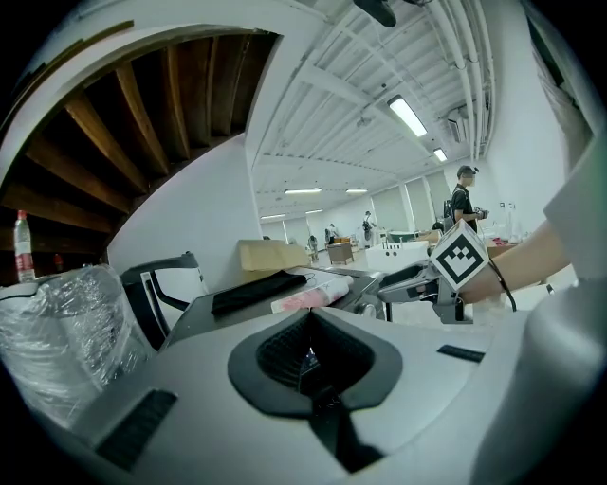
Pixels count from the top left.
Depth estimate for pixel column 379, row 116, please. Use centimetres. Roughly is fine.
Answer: 143
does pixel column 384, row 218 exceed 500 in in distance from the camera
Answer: No
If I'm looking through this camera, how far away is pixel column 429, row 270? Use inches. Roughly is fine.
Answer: 8
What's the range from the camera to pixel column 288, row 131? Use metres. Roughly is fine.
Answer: 1.82
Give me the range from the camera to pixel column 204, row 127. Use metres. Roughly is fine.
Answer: 0.95
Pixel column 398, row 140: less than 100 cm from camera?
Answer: No
